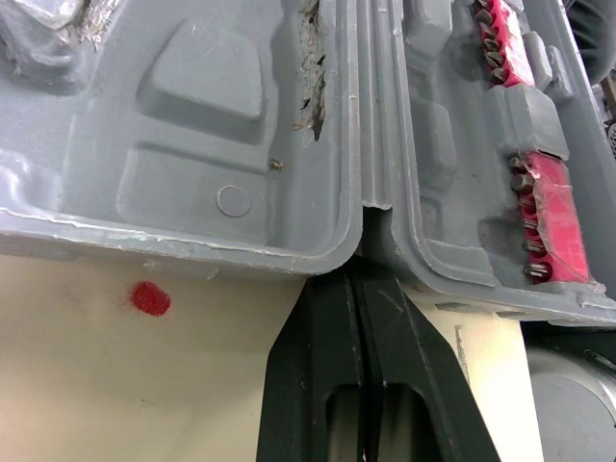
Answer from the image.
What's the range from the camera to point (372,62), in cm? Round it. 10 cm.
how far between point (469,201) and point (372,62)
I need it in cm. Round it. 5 cm.
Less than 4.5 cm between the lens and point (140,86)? Nope.
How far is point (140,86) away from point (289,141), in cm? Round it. 4 cm.
